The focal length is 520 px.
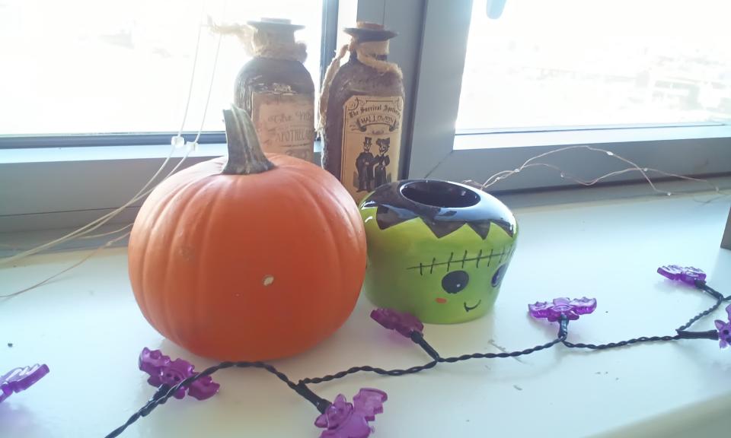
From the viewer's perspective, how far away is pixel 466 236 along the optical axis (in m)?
0.45

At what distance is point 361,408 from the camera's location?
0.35 m

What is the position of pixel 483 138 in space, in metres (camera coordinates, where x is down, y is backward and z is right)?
(-0.13, -0.86, 0.19)

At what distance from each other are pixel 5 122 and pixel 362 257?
491mm

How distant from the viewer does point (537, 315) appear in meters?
0.50

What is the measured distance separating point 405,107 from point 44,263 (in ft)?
1.58

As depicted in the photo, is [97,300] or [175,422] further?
[97,300]

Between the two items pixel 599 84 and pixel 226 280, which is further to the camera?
pixel 599 84

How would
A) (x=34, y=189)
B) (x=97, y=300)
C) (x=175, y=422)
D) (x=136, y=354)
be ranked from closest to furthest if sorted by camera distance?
(x=175, y=422)
(x=136, y=354)
(x=97, y=300)
(x=34, y=189)

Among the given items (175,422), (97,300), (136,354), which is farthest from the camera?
(97,300)

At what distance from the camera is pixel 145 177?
63 centimetres

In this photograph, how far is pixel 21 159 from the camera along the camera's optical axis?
0.58 meters

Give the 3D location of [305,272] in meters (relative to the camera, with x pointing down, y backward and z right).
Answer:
(0.04, -0.38, -0.04)

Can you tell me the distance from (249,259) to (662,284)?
0.48 metres

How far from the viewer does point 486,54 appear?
841mm

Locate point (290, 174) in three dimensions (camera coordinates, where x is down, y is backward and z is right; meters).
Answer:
(-0.04, -0.41, -0.06)

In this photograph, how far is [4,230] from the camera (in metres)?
0.60

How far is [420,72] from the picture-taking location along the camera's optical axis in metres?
0.72

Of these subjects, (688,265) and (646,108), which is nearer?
(688,265)

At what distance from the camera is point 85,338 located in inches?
17.1

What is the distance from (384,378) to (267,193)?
0.17m

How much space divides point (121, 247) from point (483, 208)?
42 centimetres

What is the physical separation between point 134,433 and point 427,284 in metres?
0.25
